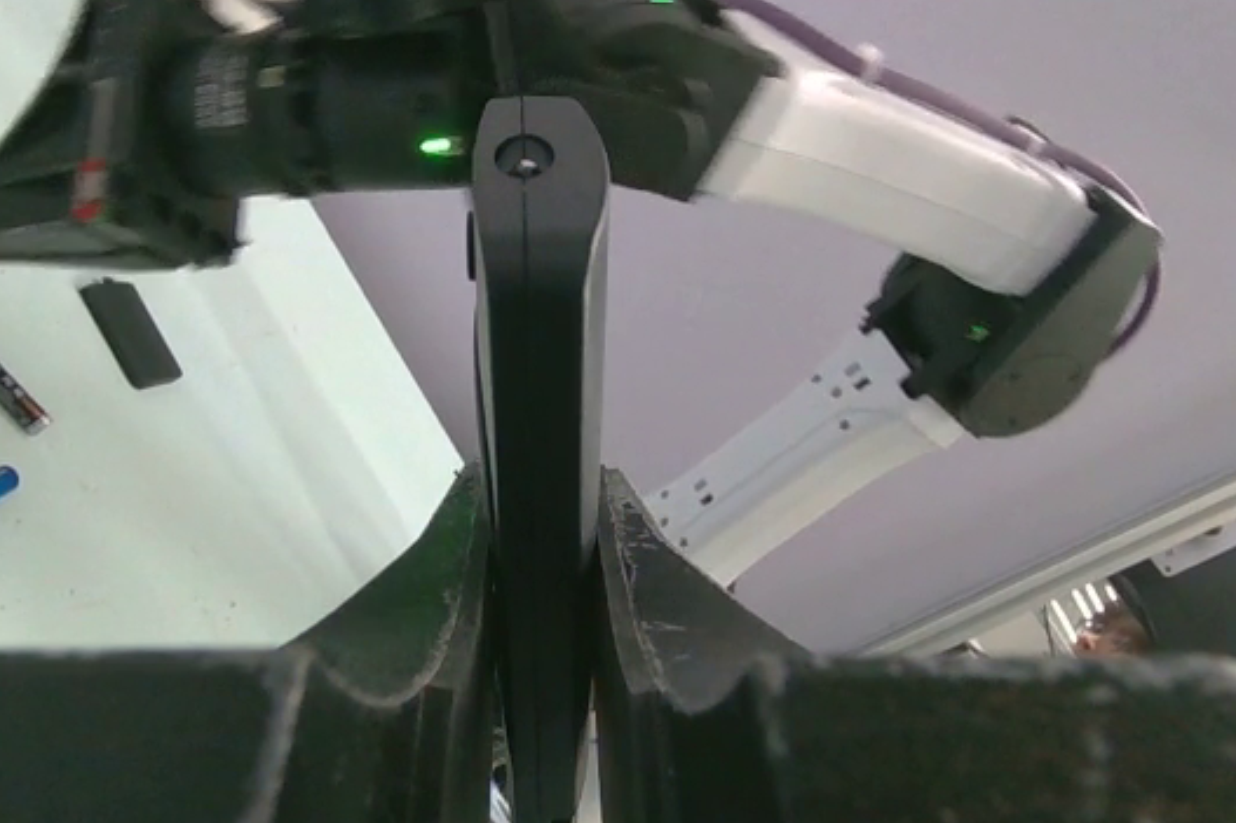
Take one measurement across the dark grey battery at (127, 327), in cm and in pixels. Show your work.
True size ≈ 6.0 cm
Edge pixels: (102, 281), (160, 386)
Apparent size = √((160 - 102)² + (386 - 281)²) = 120 px
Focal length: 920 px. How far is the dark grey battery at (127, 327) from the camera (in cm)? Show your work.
Distance = focal length × true size / apparent size = 920 × 6.0 / 120 = 46.0 cm
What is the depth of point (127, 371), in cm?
44.3
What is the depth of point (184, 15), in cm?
31.9
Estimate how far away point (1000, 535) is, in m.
0.827
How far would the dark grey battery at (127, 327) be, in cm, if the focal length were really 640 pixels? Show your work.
Distance = focal length × true size / apparent size = 640 × 6.0 / 120 = 32.0 cm
